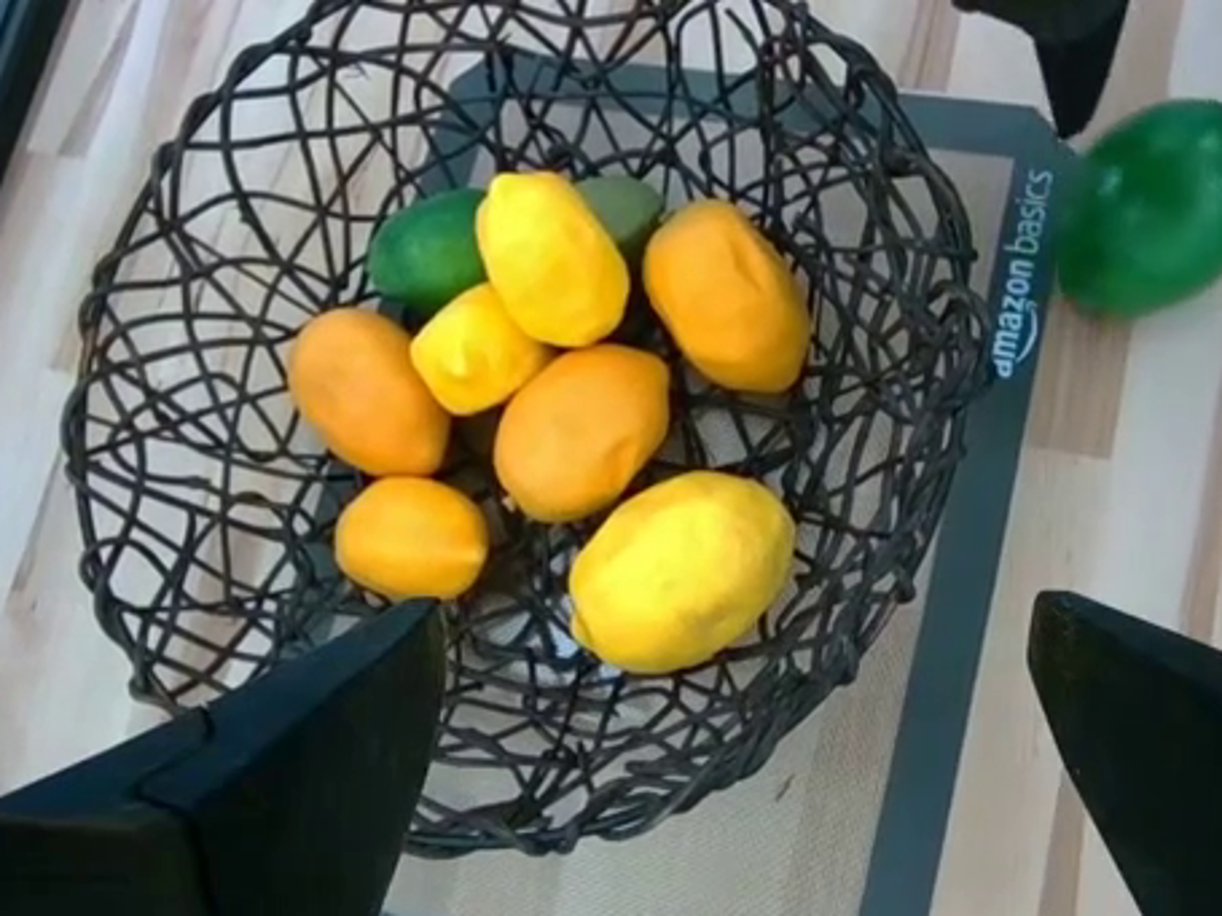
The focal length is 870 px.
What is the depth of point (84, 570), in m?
0.29
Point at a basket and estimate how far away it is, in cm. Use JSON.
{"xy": [694, 89], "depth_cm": 40.7}
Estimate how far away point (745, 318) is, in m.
0.32
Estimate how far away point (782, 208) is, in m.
0.38
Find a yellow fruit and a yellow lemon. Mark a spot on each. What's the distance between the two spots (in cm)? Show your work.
Yellow fruit: at (683, 568), depth ≈ 29.1 cm
Yellow lemon: at (551, 256), depth ≈ 30.2 cm
Gap in the image plane ≈ 11.6 cm
Depth gap = 30.2 - 29.1 = 1.1 cm
Straight-line distance = sqrt(gap in the image plane^2 + depth gap^2) = sqrt(11.6^2 + 1.1^2) = 11.7 cm
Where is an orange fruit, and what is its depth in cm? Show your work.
Position in the image: (377, 420)
Edges: (324, 315), (403, 474)
Size in pixels = sqrt((403 - 324)^2 + (474 - 315)^2) = 178 px
Physical size ≈ 7.2 cm
Depth = focal length * physical size / size in pixels = 870 * 7.2 / 178 = 35.2 cm
